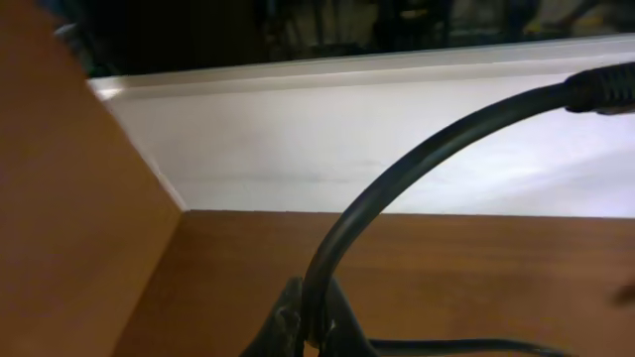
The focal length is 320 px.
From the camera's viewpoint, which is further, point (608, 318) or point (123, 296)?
point (123, 296)

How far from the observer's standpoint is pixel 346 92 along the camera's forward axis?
570 millimetres

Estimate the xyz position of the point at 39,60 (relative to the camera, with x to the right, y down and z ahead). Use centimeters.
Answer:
(-46.7, -19.8, 53.4)

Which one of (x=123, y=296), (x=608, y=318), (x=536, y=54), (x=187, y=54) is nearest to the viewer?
(x=536, y=54)

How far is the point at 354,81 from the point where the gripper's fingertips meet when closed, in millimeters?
510

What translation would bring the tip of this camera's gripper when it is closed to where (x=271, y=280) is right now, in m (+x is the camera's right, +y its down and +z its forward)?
(-0.104, 0.193, 0.628)

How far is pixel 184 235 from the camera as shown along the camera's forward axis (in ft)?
2.79

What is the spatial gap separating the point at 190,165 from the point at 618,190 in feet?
3.04

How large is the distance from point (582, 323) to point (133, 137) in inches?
38.30

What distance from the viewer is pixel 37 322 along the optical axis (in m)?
0.52

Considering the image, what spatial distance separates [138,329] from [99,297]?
11.4 cm

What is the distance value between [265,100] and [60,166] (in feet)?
1.25

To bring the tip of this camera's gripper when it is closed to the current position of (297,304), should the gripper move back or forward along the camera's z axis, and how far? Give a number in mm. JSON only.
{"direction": "back", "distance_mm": 21}

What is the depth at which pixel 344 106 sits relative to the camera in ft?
1.94

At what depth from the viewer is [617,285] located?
60.5 centimetres

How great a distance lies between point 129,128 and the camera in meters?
0.71

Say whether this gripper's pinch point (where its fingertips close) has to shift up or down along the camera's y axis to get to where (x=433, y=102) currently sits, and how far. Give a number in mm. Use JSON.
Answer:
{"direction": "up", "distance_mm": 167}

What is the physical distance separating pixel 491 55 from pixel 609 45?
0.538 ft

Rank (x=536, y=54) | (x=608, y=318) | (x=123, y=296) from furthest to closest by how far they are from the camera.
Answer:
(x=123, y=296), (x=608, y=318), (x=536, y=54)

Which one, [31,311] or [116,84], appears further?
[116,84]

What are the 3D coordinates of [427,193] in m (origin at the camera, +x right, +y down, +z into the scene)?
(0.247, 0.034, 0.730)

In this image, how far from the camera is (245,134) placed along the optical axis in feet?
2.22

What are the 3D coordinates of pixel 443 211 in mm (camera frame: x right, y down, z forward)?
(298, 78, 768)

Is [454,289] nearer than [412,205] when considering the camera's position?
Yes

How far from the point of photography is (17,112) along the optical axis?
1.639 feet

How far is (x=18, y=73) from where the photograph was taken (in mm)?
503

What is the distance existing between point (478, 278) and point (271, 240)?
0.47m
